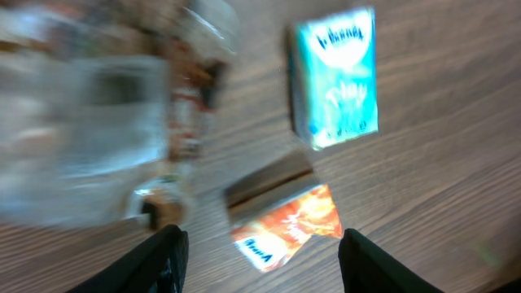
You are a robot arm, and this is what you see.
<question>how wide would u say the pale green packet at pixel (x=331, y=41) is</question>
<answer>About 0.049 metres.</answer>
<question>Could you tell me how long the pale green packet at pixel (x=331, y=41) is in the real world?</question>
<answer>About 0.072 metres.</answer>
